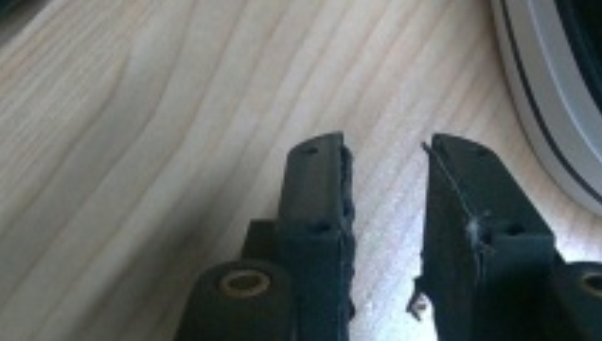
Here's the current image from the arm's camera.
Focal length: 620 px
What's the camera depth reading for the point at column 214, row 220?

138 millimetres

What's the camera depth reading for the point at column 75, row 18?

144 millimetres

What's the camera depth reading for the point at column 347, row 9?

149 millimetres

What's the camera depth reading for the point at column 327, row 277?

80 millimetres

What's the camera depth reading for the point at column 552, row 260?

75 millimetres

